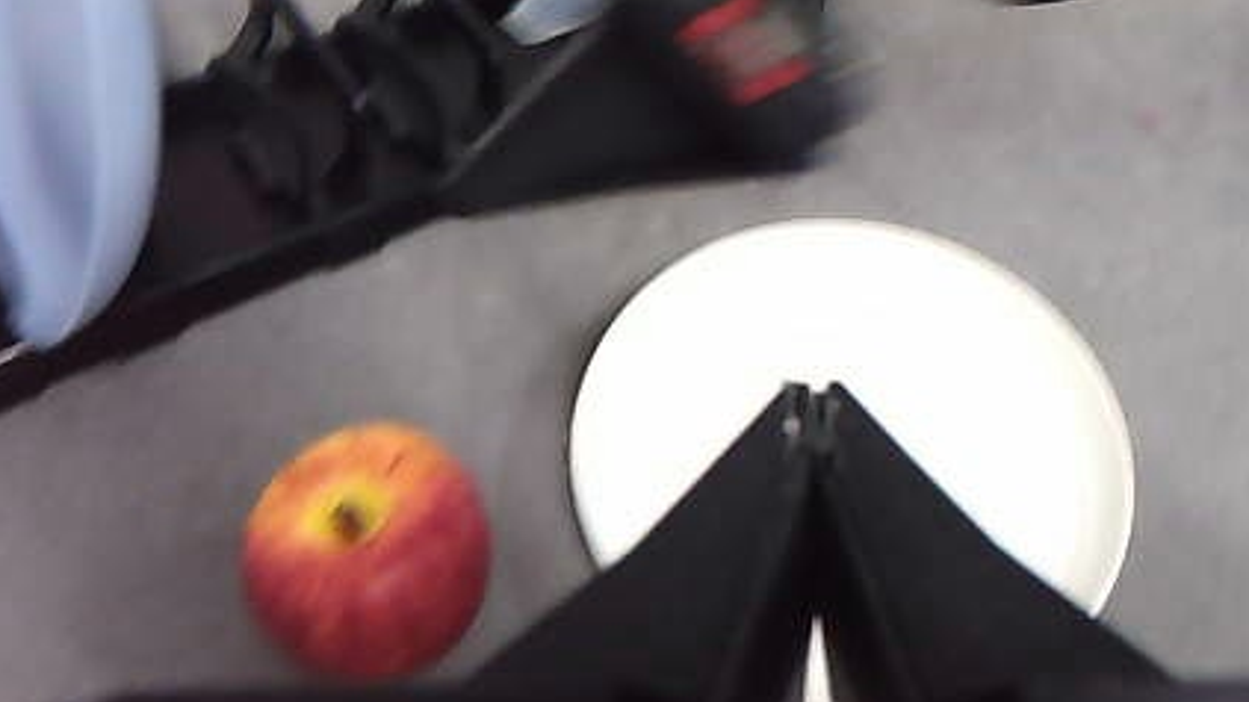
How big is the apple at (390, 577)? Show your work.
Real size ≈ 7.5 cm
Edges: (283, 470), (456, 643)
Size in the image = √((456 - 283)² + (643 - 470)²) = 245 px
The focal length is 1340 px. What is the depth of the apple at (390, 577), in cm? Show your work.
Depth = focal length · real size / size in the image = 1340 · 7.5 / 245 = 41.0 cm
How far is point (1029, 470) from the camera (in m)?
0.508
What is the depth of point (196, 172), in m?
0.556
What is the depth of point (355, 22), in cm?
59.7
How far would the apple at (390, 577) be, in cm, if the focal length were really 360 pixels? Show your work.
Depth = focal length · real size / size in the image = 360 · 7.5 / 245 = 11.0 cm
